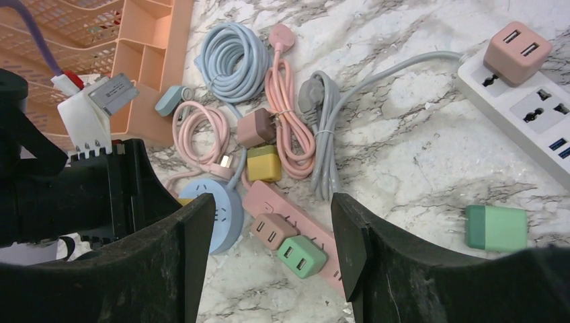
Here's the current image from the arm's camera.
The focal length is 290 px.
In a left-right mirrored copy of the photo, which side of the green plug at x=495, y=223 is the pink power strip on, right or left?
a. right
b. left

a. right

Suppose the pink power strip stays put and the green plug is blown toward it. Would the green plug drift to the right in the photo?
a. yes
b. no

b. no

